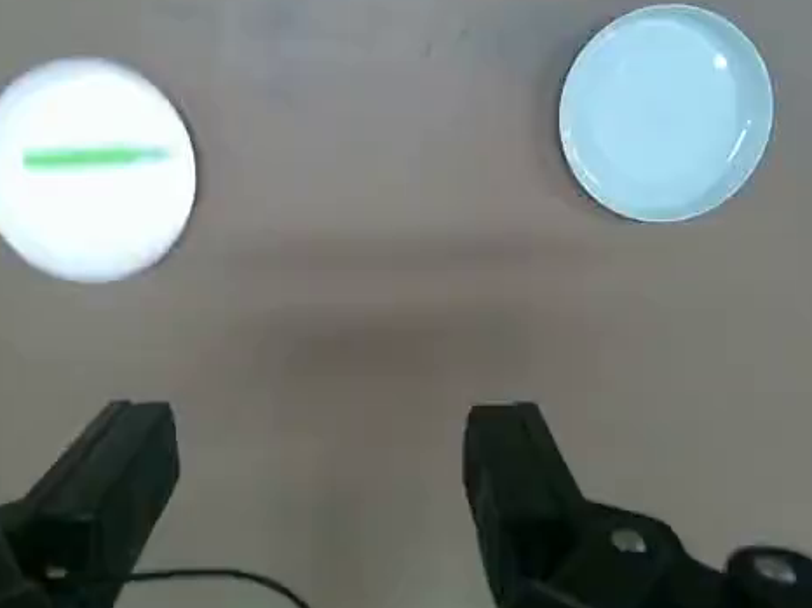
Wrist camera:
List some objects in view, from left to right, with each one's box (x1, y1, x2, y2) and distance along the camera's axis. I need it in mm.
1. green stick: [23, 146, 169, 171], 572 mm
2. light blue plate: [559, 5, 774, 221], 588 mm

